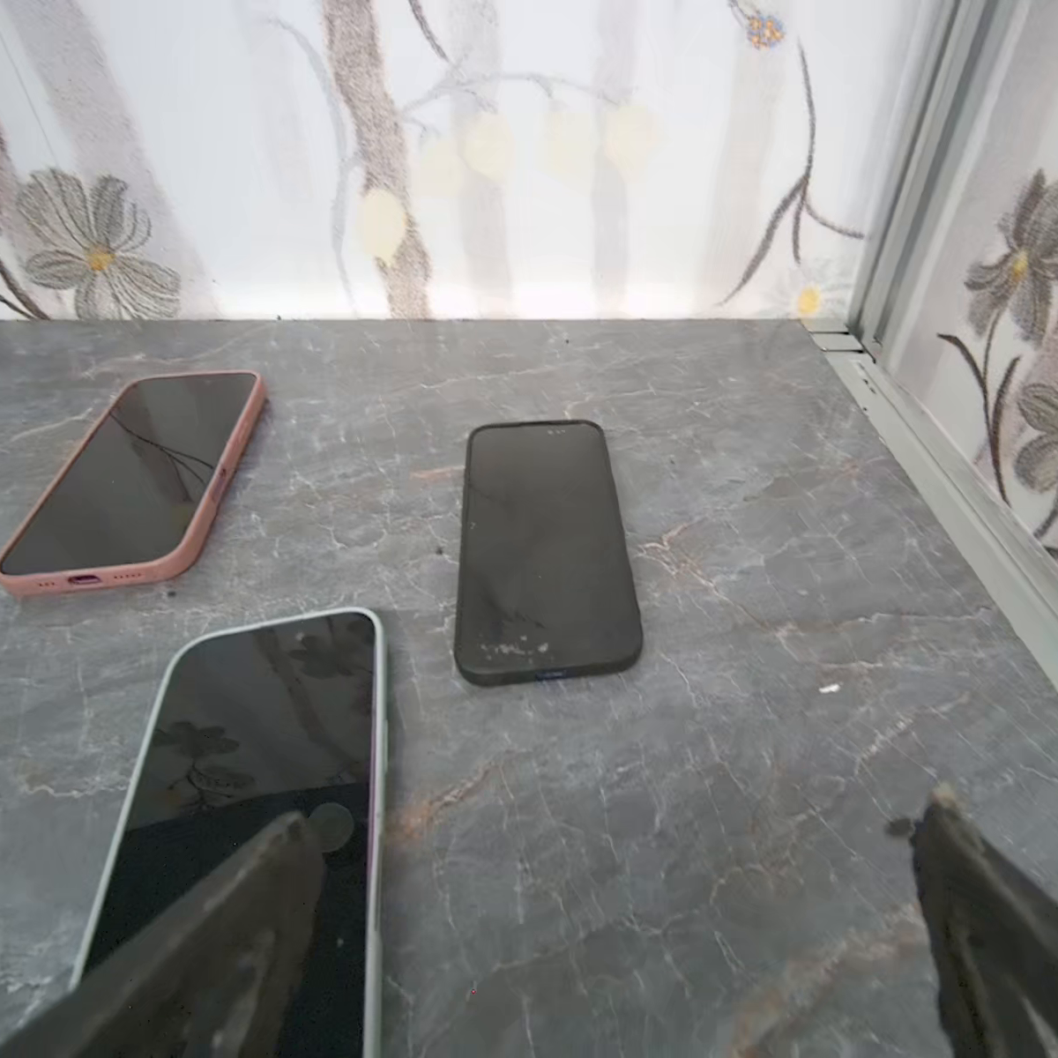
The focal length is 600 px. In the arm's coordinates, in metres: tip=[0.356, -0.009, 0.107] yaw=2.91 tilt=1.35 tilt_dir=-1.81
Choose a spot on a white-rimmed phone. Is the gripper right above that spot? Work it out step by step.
White-rimmed phone: pixel (264, 743)
Spot straight below the gripper: (599, 1025)
Offset right in the image: about -0.111 m
Offset up in the image: about 0.067 m
Image right, in the arm's axes = (cos(yaw), sin(yaw)) = (cos(2.91), sin(2.91)) = (-0.973, 0.230)
Image up, in the arm's axes = (-sin(yaw), cos(yaw)) = (-0.230, -0.973)
Move = offset right * image right + offset up * image up = -0.111 * (-0.973, 0.230) + 0.067 * (-0.230, -0.973) = (0.093, -0.091) m
Goal = tip + move = (0.356, -0.009) + (0.093, -0.091) = (0.449, -0.100) m
Length of the move = sqrt(0.093^2 + (-0.091)^2) = 0.130 m
Lined up (within 0.02 m)? 0.130 >= 0.02, so no
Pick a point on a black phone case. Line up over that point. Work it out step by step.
Black phone case: pixel (622, 663)
Spot straight below the gripper: (599, 1025)
Offset right in the image: about 0.009 m
Offset up in the image: about 0.102 m
Image right, in the arm's axes = (cos(yaw), sin(yaw)) = (cos(2.91), sin(2.91)) = (-0.973, 0.230)
Image up, in the arm's axes = (-sin(yaw), cos(yaw)) = (-0.230, -0.973)
Move = offset right * image right + offset up * image up = 0.009 * (-0.973, 0.230) + 0.102 * (-0.230, -0.973) = (-0.032, -0.097) m
Goal = tip + move = (0.356, -0.009) + (-0.032, -0.097) = (0.324, -0.106) m
Length of the move = sqrt((-0.032)^2 + (-0.097)^2) = 0.102 m
Lined up already (within 0.02 m)? 0.102 >= 0.02, so no
